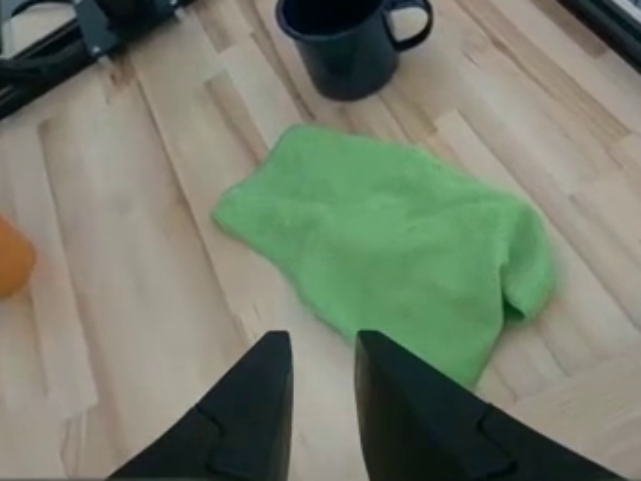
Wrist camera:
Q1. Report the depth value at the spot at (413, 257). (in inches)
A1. approx. 17.5 in

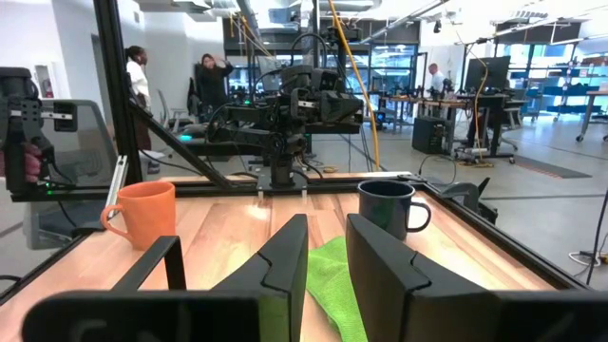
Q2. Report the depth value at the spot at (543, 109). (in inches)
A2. approx. 207.8 in

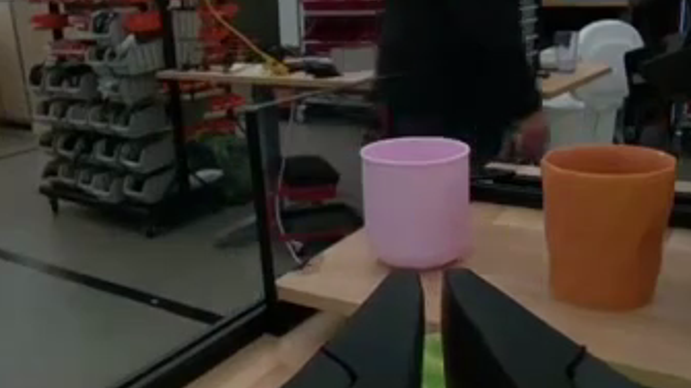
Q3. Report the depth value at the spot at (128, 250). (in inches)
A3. approx. 109.5 in

